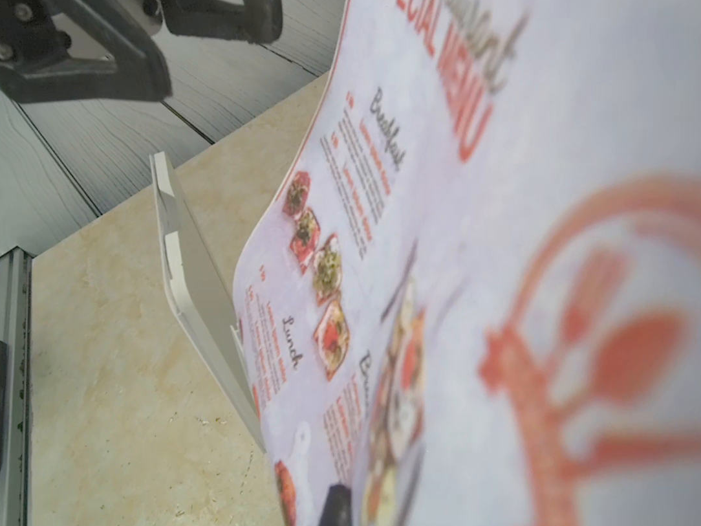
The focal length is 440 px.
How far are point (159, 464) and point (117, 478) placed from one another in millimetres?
49

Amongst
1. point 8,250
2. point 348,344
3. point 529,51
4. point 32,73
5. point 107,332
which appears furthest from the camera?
point 8,250

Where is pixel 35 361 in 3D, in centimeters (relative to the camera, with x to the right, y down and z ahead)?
(-41.4, 11.9, 58.3)

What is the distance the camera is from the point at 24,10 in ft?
0.441

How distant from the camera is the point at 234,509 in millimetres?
387

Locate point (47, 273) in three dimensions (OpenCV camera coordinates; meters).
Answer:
(-0.475, 0.014, 0.690)

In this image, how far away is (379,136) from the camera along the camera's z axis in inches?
4.17

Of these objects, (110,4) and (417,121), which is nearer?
(417,121)

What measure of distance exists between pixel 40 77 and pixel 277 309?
105 millimetres

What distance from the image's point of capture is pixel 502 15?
5.6cm

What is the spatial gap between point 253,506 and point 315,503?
1.043 feet

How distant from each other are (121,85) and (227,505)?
36.2 cm

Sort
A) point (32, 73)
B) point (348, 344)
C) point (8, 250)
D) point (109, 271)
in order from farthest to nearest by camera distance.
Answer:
point (8, 250)
point (109, 271)
point (32, 73)
point (348, 344)

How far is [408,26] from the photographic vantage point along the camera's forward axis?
9.0 cm

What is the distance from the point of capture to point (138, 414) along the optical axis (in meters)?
0.480

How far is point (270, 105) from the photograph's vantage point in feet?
2.625

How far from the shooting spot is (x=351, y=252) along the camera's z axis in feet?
0.383

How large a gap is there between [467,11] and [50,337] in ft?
2.286

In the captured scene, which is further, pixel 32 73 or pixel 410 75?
pixel 32 73

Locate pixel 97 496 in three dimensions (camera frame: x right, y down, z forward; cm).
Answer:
(-24.8, 21.3, 44.0)

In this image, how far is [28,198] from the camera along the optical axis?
2.293ft
